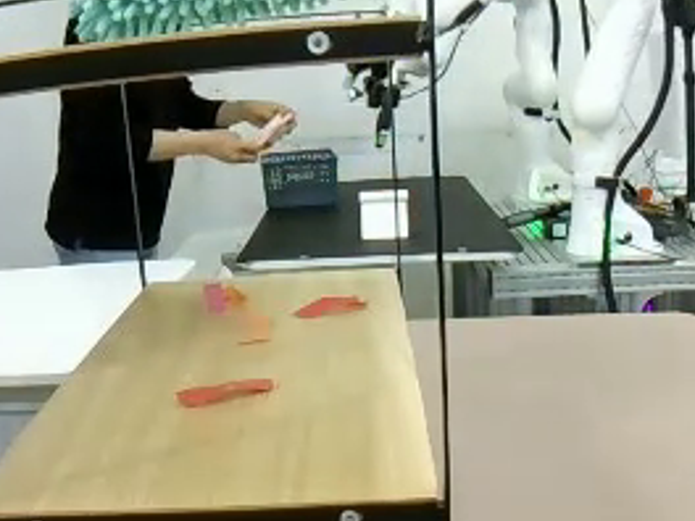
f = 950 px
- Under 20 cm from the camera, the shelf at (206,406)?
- No
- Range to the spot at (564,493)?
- 69.6 cm
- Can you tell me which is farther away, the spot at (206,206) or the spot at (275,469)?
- The spot at (206,206)
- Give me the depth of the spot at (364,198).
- 228.1 cm
